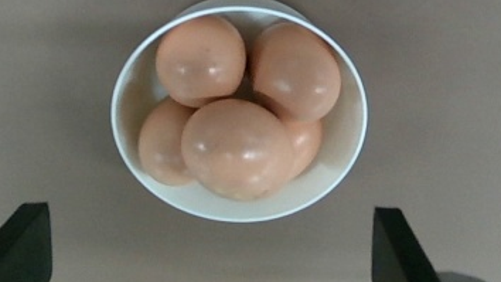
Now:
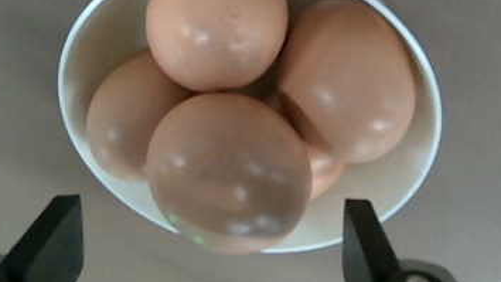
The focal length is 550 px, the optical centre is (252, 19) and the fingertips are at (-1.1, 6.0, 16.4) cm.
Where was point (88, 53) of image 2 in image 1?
[128, 110]
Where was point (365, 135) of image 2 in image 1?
[313, 99]
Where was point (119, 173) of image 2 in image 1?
[172, 181]
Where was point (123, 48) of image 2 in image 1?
[149, 103]
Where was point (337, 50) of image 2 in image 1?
[281, 54]
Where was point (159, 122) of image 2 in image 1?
[182, 132]
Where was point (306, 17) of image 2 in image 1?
[258, 42]
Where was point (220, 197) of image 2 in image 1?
[236, 162]
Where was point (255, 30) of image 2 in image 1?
[224, 56]
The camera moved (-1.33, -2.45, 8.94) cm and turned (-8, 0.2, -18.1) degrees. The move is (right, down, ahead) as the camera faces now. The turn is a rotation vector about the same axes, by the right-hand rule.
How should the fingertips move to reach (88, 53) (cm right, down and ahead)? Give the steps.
Same point in image 1: (128, 110)
Lens distortion: small
Without the rotation = (128, 110) rotated by (8, -0.2, 18.1) degrees = (117, -9)
Shift in y = -9 − 53 = -62 px
Pixels from centre = -9 − 19 = -28 px
Depth = (focal length × move down − pixels from centre × move ahead) ÷ shift = (550 × (-2.45) − (-28) × 8.94) ÷ (-62) = (-1347.5 − (-250.32)) ÷ (-62) = -1097.18 ÷ (-62) = 17.7 cm
Right of the camera = (x − centre x) × depth ÷ focal length = (88 − 252) × 17.7 ÷ 550 = -5.3 cm
Down from the camera = (y − centre y) × depth ÷ focal length = (53 − 19) × 17.7 ÷ 550 = 1.1 cm
From the fingertips = (right, down, depth) − fingertips = (-5.3, 1.1, 17.7) − (-1.1, 6.0, 16.4) = (-4.2, -4.9, 1.3) cm
Between the fingers? no
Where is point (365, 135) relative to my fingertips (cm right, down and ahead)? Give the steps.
Same point in image 1: (313, 99)
Lens distortion: small
Without the rotation = (313, 99) rotated by (8, -0.2, 18.1) degrees = (295, 37)
Shift in y = 37 − 135 = -98 px
Pixels from centre = 37 − 19 = 18 px
Depth = (focal length × move down − pixels from centre × move ahead) ÷ shift = (550 × (-2.45) − 18 × 8.94) ÷ (-98) = (-1347.5 − 160.92) ÷ (-98) = -1508.42 ÷ (-98) = 15.4 cm
Right of the camera = (x − centre x) × depth ÷ focal length = (365 − 252) × 15.4 ÷ 550 = 3.2 cm
Down from the camera = (y − centre y) × depth ÷ focal length = (135 − 19) × 15.4 ÷ 550 = 3.2 cm
From the fingertips = (right, down, depth) − fingertips = (3.2, 3.2, 15.4) − (-1.1, 6.0, 16.4) = (4.3, -2.8, -1.0) cm
Between the fingers? no
